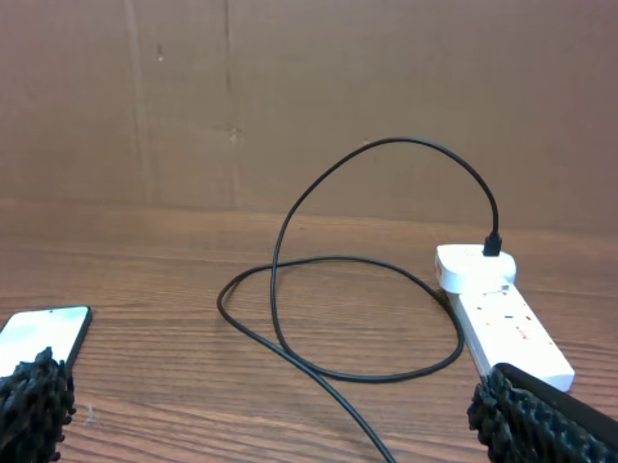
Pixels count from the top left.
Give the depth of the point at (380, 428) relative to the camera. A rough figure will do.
30 centimetres.
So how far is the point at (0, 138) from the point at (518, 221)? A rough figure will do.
81 centimetres.
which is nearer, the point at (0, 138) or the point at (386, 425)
The point at (386, 425).
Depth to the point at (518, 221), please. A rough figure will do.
62 centimetres.
